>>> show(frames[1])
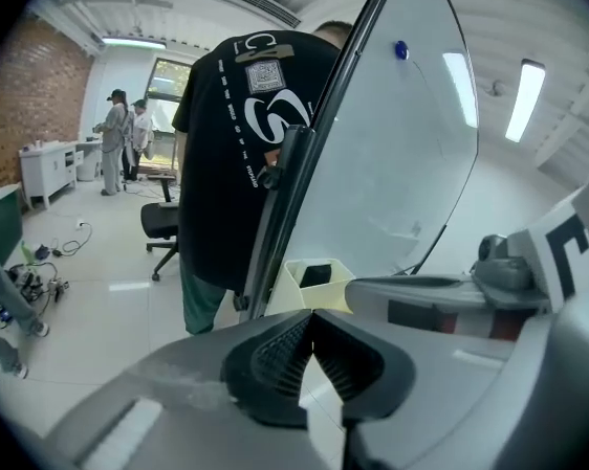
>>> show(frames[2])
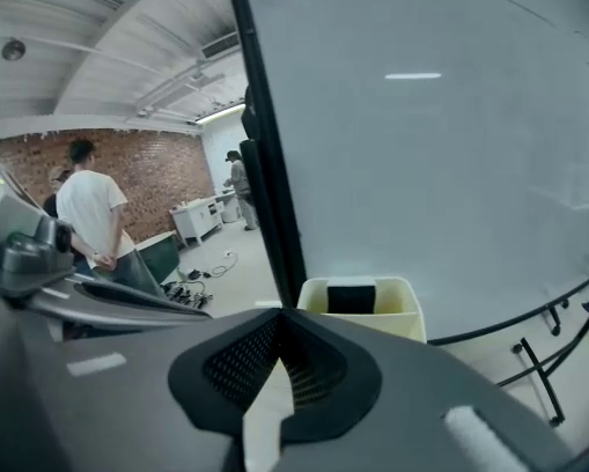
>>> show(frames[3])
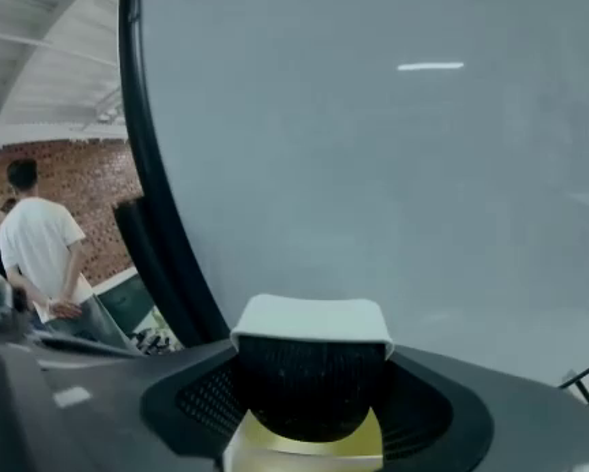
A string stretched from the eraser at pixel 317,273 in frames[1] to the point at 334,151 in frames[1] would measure 17.6 cm.
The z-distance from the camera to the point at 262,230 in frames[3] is 9.5 cm.
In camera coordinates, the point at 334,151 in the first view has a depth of 16.9 cm.
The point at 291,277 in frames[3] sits 10.2 cm from the camera.
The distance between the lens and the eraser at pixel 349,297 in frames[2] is 18.6 cm.
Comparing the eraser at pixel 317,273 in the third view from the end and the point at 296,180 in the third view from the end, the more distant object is the eraser at pixel 317,273 in the third view from the end.
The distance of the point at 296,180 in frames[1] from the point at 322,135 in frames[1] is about 5.6 cm.
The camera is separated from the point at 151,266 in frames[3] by 10.6 cm.
